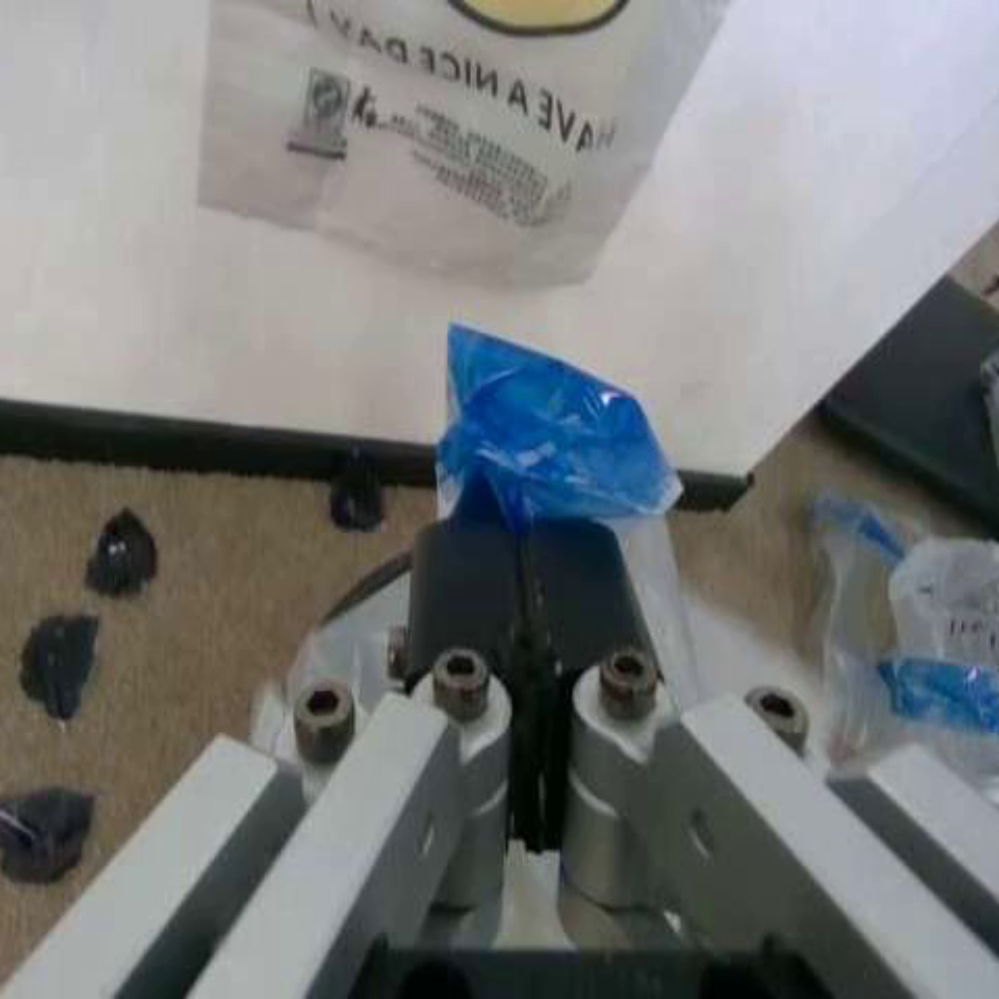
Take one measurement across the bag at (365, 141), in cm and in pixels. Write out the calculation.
Real span: about 28.6 cm
Endpoints: (202, 141), (658, 141)
Span in pixels = 658 - 202 = 456 px
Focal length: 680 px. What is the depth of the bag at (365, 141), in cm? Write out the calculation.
Distance from the camera = focal length * real span / span in pixels = 680 * 28.6 / 456 = 42.6 cm
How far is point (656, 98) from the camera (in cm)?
41.9
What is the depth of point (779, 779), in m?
0.070
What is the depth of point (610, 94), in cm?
40.9
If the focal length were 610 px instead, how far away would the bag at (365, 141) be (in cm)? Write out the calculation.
Distance from the camera = focal length * real span / span in pixels = 610 * 28.6 / 456 = 38.3 cm
